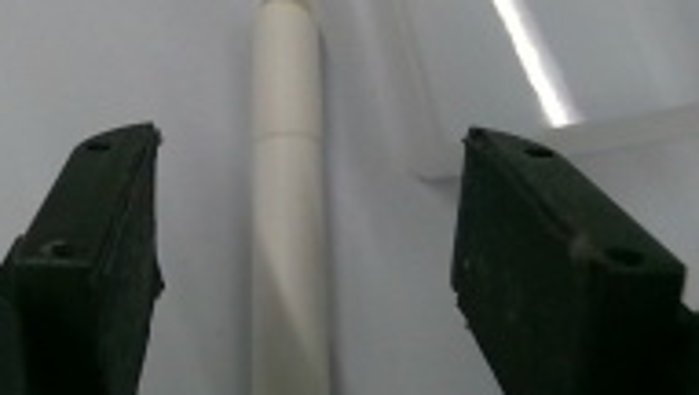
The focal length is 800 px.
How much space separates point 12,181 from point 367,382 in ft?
0.246

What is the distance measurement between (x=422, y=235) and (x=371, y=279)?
1.3cm

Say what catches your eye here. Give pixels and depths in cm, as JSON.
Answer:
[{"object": "slim white pen-like stick", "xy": [290, 239], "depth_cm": 14.0}]

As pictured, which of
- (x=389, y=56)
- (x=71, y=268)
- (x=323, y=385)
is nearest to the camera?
(x=71, y=268)

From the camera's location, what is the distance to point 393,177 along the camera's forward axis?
153 millimetres

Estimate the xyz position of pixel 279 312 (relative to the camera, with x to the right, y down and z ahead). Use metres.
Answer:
(-0.012, 0.019, 0.138)

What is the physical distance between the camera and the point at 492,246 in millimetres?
95

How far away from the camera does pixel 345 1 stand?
0.161m

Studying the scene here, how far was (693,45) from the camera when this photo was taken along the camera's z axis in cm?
16.6

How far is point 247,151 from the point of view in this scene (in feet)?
0.496

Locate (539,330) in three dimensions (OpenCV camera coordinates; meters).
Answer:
(0.019, 0.013, 0.085)

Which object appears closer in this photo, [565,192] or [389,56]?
[565,192]

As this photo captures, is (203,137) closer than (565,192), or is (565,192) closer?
(565,192)

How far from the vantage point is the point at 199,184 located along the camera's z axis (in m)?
0.148

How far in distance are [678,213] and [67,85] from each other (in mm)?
118

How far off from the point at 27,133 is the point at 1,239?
0.83 inches

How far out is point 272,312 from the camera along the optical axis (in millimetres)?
138

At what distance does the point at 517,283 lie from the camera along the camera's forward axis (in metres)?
0.089
